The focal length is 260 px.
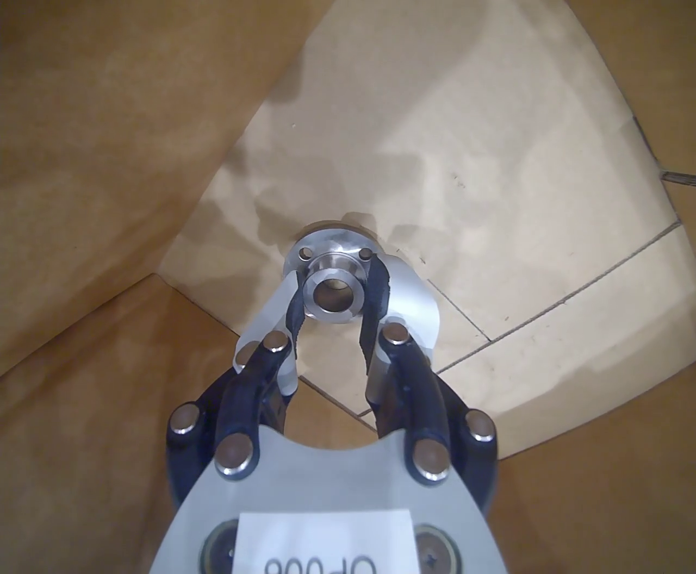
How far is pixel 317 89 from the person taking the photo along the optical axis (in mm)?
101

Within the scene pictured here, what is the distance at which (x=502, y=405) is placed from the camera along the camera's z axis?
0.577ft

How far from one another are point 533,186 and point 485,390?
13.2cm

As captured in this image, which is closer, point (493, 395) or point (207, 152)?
point (207, 152)

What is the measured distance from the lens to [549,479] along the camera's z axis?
0.552ft

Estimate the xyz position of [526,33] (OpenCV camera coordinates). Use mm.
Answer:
(70, -90, 85)

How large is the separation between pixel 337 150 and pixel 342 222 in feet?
0.10

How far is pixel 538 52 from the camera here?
8.7 centimetres

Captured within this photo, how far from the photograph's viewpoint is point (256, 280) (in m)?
0.15

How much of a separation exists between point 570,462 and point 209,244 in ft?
0.90

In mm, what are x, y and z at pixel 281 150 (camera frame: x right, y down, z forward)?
(-24, -56, 113)

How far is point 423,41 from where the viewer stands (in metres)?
0.09

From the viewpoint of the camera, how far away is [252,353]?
0.09m

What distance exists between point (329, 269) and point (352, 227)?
0.03 metres

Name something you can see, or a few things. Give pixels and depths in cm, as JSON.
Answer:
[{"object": "box", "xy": [489, 191], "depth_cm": 11.3}]

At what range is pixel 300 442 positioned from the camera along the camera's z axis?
0.507 ft

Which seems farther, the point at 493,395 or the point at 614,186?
the point at 493,395

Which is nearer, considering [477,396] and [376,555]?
[376,555]
